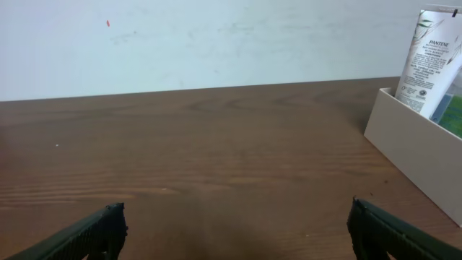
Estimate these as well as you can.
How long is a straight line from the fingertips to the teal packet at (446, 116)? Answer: about 16.3 in
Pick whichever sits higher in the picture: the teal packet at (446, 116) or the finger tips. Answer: the teal packet at (446, 116)
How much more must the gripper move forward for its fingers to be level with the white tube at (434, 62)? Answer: about 9.1 in
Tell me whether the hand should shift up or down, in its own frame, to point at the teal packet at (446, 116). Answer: down
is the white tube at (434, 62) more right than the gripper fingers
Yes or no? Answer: yes
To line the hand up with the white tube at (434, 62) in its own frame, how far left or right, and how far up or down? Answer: 10.1 in right, 0.8 in up
